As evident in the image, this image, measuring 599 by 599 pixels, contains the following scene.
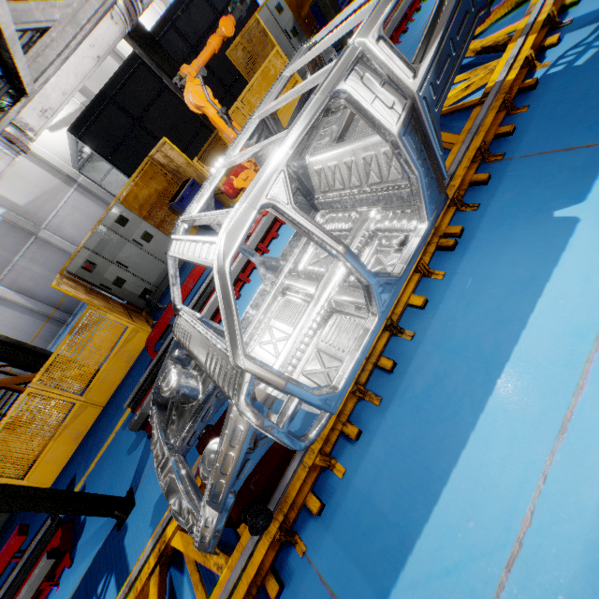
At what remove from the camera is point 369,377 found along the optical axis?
9.08ft

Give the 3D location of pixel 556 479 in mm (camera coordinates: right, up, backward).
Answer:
(1425, -999, -1661)

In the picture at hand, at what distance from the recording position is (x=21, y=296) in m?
18.0

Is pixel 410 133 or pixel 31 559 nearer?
pixel 410 133

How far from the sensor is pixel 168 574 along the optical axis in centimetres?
316

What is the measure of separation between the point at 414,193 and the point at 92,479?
7046 millimetres

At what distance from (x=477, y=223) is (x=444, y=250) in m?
0.38

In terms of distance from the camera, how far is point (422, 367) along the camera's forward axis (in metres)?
2.48

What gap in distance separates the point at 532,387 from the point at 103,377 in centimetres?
800

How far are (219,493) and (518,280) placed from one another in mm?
2611

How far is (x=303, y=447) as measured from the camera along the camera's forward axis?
2104 mm

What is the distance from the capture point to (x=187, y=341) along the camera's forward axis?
2695 mm

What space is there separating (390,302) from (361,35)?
1.83 m

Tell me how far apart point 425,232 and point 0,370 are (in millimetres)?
13637

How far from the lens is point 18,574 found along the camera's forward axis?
486cm

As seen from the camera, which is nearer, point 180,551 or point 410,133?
point 410,133

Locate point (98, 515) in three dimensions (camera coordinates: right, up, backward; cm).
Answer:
(-270, -290, -402)

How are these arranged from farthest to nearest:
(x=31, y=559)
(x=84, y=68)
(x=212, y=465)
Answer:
(x=31, y=559)
(x=84, y=68)
(x=212, y=465)

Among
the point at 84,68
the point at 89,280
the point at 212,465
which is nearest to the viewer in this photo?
the point at 212,465

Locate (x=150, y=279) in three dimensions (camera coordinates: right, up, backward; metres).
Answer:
(-4.16, 0.56, -8.35)

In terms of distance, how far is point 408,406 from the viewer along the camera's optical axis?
7.86 ft

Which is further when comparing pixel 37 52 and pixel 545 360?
pixel 37 52

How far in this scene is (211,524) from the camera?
182 centimetres
